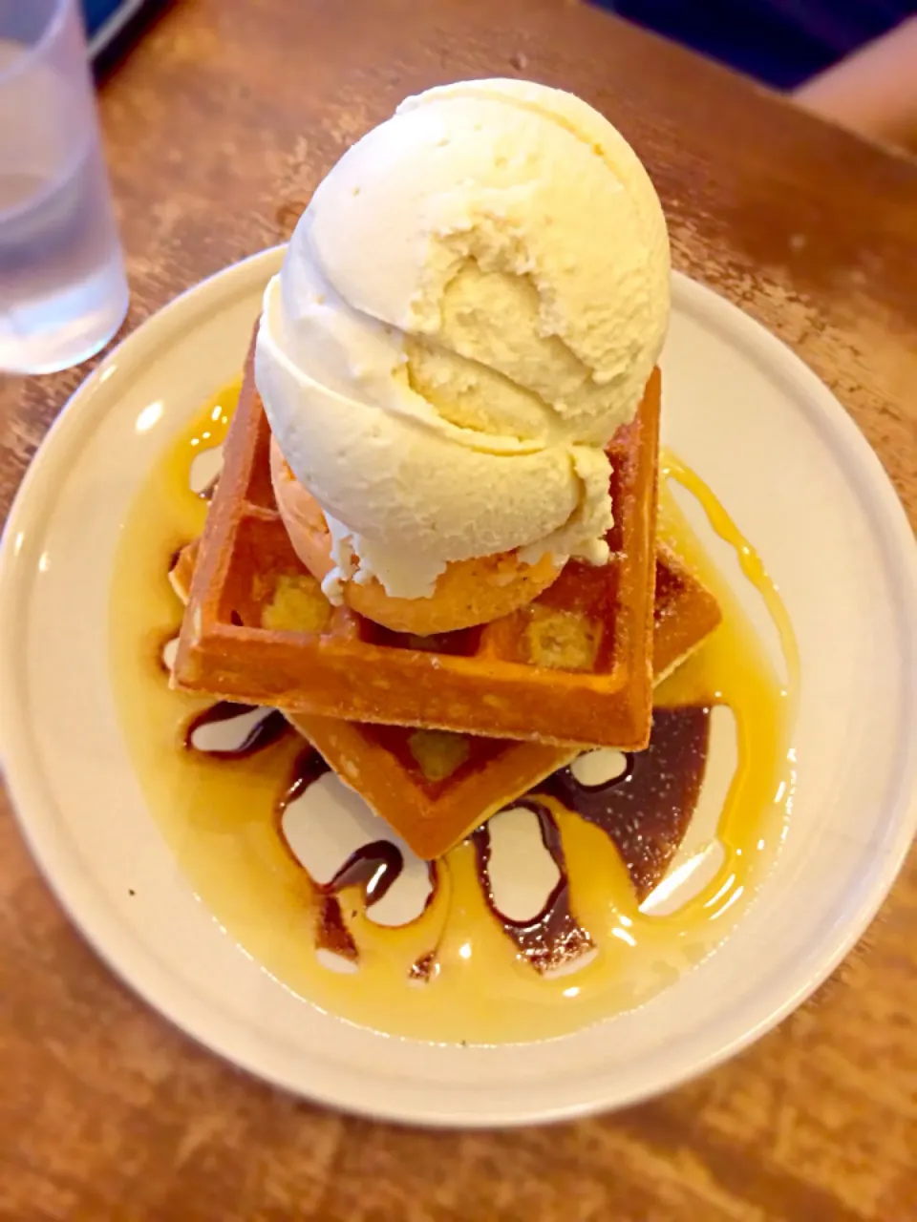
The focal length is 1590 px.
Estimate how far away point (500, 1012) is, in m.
0.309
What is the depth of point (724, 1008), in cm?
30.4
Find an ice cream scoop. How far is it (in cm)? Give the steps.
Location: (465, 334)
Edges: (392, 594), (538, 84)
Size in the image = √((538 − 392)² + (594 − 84)²) = 530 px
True size ≈ 8.5 cm
Depth = focal length × true size ÷ size in the image = 1590 × 8.5 ÷ 530 = 25.5 cm
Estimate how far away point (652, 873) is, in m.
0.325
